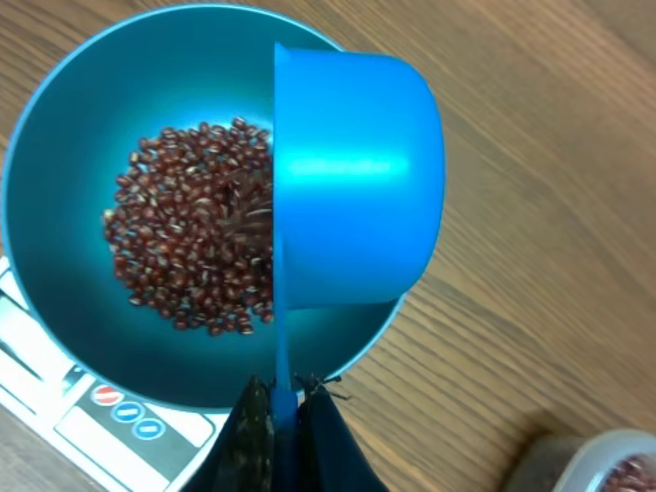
How far back from the lens is the spot at pixel [163, 366]? In mm, please. Tell me briefly.
Depth: 189 mm.
Depth of the spot at pixel [278, 38] from the viewer? In mm, please. Tell me briefly.
197 mm, roughly.
Along the viewing direction, how far away is the spot at pixel [298, 323]? In mm, please. Tell me briefly.
I'd say 226 mm.
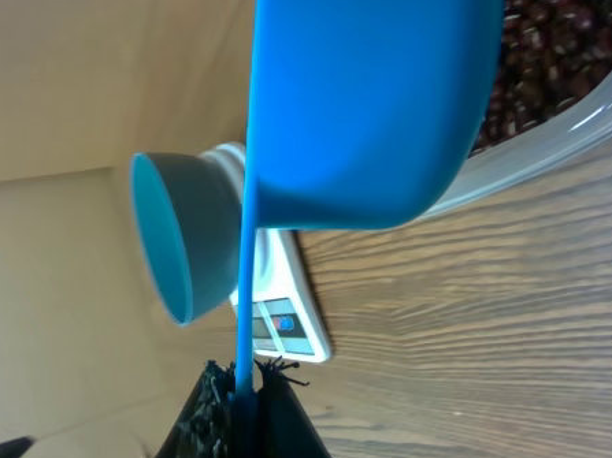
How far back from the lens is the spot at pixel [371, 321]? In mm, please. Tell me briefly.
Depth: 335 mm.
Depth of the spot at pixel [112, 183] from the viewer? In mm, please. Tell me briefly.
1168 mm, roughly.
Along the viewing direction, how far away is the spot at pixel [582, 291]? In mm, please. Tell me briefly.
I'd say 205 mm.
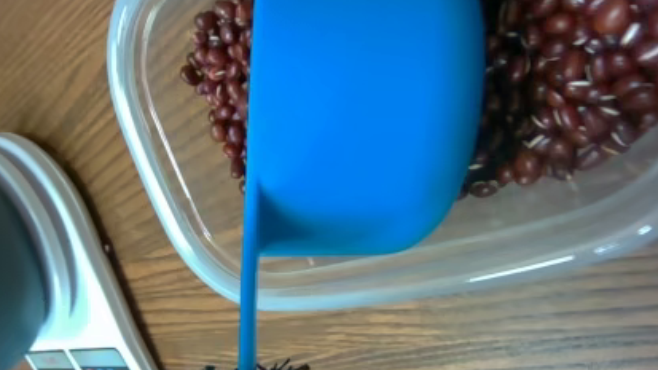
How far back from the lens is the spot at pixel [244, 45]? In mm, please. Tell me briefly.
Depth: 177 mm.
Depth of the spot at pixel [236, 96] from the viewer? In mm, please. Tell me briefly.
182 mm, roughly.
Along the viewing direction, how far away is the spot at pixel [133, 300]? In mm, please. Tell me briefly.
I'd say 327 mm.
